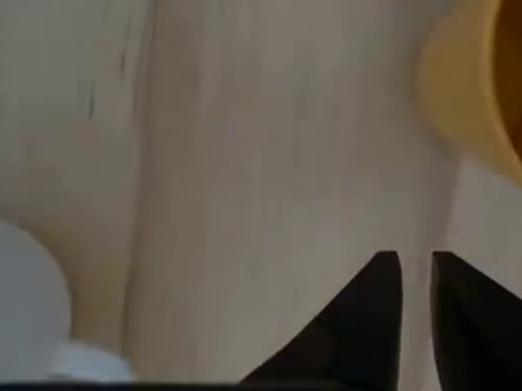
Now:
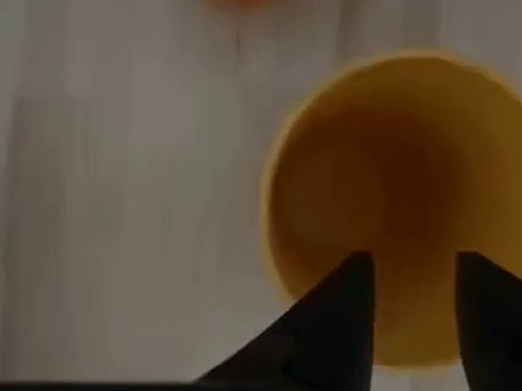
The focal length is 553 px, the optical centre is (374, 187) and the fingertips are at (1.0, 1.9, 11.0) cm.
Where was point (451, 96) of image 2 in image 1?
out of view
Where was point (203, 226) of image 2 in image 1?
[338, 106]
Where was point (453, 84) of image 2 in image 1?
out of view
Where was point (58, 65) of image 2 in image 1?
out of view
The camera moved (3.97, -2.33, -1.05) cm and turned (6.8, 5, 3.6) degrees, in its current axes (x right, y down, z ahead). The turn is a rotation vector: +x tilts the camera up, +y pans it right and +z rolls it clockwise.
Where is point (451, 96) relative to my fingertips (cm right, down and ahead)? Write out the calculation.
In image 1: out of view, so can't triangulate
Depth by eye: about 16.7 cm
Right of the camera = (x - centre x) * depth / focal length = (451 - 374) * 16.7 / 553 = 2.3 cm
Down from the camera = (y - centre y) * depth / focal length = (96 - 187) * 16.7 / 553 = -2.7 cm
From the fingertips = (right, down, depth) - fingertips = (2.3, -2.7, 16.7) - (1.0, 1.9, 11.0) = (1.3, -4.6, 5.7) cm
If I closed now, would that point be between the fingertips? no
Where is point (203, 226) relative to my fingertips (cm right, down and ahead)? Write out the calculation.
In image 1: (338, 106)
Lens distortion: small
Without the rotation = (338, 106) rotated by (-6.8, -5, -3.6) degrees = (287, 176)
Shift in x = 287 - 203 = 84 px
Pixels from centre = 287 - 374 = -87 px
Depth = (focal length * move right - pixels from centre * move ahead) / shift = (553 * 3.97 - (-87) * (-1.05)) / 84 = (2195.41 - 91.35) / 84 = 2104.06 / 84 = 25.0 cm
Right of the camera = (x - centre x) * depth / focal length = (203 - 374) * 25.0 / 553 = -7.7 cm
Down from the camera = (y - centre y) * depth / focal length = (226 - 187) * 25.0 / 553 = 1.8 cm
From the fingertips = (right, down, depth) - fingertips = (-7.7, 1.8, 25.0) - (1.0, 1.9, 11.0) = (-8.7, -0.1, 14.0) cm
If I closed now, would that point be between the fingertips? no
